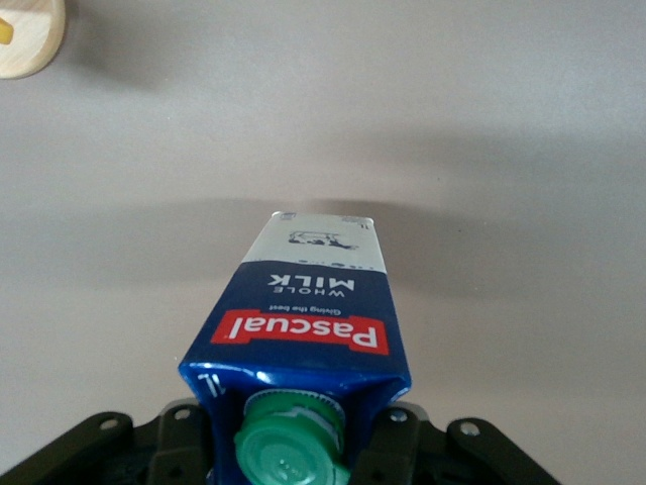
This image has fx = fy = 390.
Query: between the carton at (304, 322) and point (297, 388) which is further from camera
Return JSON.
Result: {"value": "carton at (304, 322)"}
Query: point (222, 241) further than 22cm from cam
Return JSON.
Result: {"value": true}
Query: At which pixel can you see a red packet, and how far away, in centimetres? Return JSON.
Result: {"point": null, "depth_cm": null}
